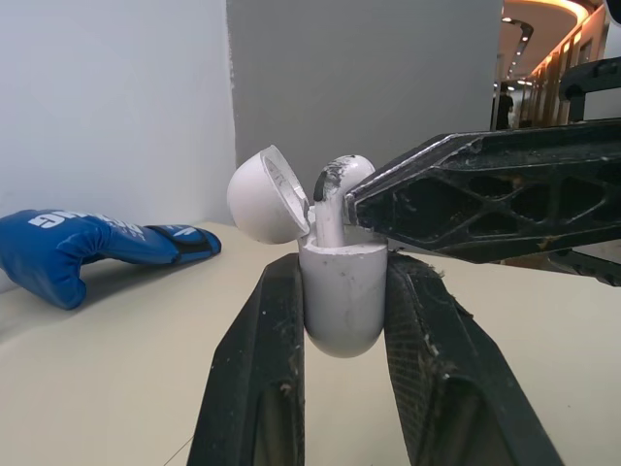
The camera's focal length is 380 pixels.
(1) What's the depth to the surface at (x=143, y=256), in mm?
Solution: The camera is 501 mm from the surface at (x=143, y=256).
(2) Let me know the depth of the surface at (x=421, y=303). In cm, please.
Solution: 6.9 cm, roughly.
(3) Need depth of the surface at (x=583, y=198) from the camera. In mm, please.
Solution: Estimated at 77 mm.
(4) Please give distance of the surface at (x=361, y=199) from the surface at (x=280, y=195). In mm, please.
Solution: Close to 18 mm.
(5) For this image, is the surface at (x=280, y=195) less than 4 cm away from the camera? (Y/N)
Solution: N
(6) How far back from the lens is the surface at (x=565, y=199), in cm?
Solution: Somewhere near 7.7 cm.
